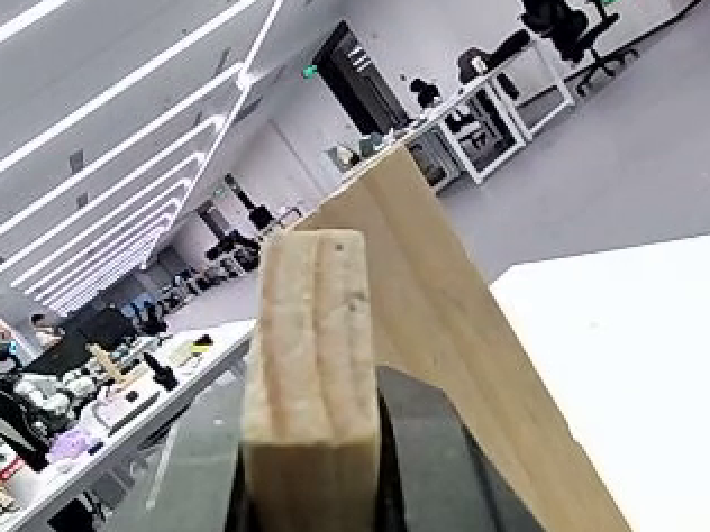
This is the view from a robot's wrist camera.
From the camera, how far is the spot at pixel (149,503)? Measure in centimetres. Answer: 6.4
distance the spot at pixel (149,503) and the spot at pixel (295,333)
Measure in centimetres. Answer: 2.5
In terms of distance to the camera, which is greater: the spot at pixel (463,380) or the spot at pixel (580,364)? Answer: spot at pixel (580,364)
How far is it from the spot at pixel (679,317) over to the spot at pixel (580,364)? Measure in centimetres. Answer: 7.5
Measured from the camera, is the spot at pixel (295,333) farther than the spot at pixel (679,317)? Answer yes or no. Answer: No
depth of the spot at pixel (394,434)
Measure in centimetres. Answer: 7.5
